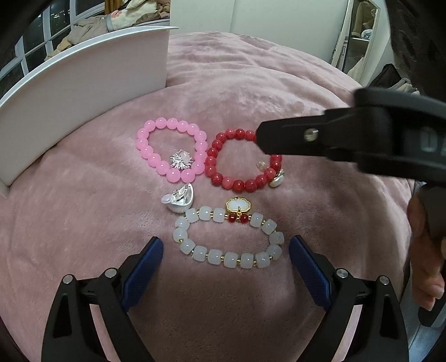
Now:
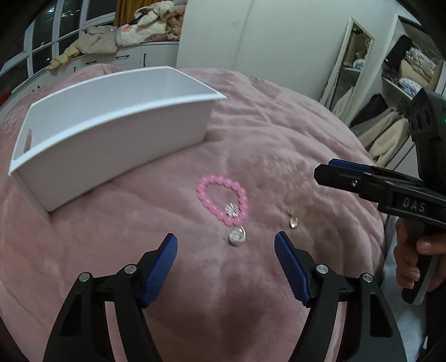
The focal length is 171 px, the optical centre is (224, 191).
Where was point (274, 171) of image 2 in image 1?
[254, 108]
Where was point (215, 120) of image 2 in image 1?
[186, 67]
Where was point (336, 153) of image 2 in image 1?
[344, 100]
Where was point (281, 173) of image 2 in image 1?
[264, 111]
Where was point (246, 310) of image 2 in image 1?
[179, 321]
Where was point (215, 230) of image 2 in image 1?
[147, 188]
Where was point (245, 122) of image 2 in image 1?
[223, 66]
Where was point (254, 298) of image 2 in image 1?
[196, 304]
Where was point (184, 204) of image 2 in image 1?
[115, 156]
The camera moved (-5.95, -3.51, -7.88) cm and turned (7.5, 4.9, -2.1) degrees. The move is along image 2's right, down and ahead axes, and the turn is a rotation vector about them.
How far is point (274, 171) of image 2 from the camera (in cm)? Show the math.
Match in image 1: (254, 108)
Lens distortion: too large to triangulate
Depth by eye ~ 26.7 cm
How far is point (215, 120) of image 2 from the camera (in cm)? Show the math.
Match in image 1: (186, 67)
Lens distortion: too large to triangulate
Depth by eye ~ 32.1 cm
